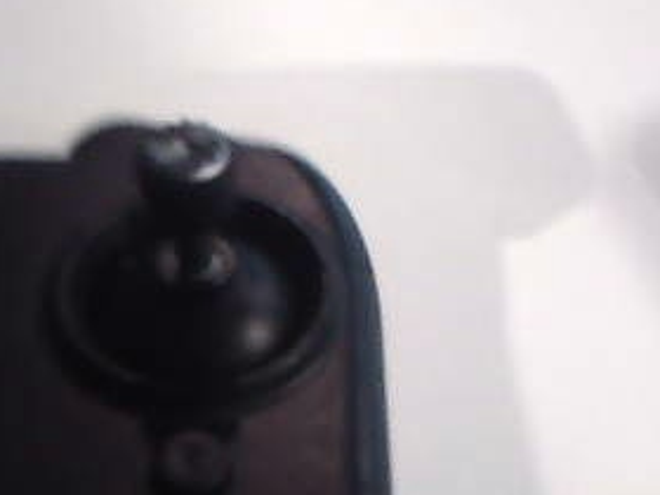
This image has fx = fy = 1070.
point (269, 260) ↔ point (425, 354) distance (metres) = 0.05
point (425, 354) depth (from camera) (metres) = 0.15
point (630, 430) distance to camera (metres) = 0.15
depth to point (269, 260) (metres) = 0.11
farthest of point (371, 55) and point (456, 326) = point (371, 55)
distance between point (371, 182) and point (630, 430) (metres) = 0.05
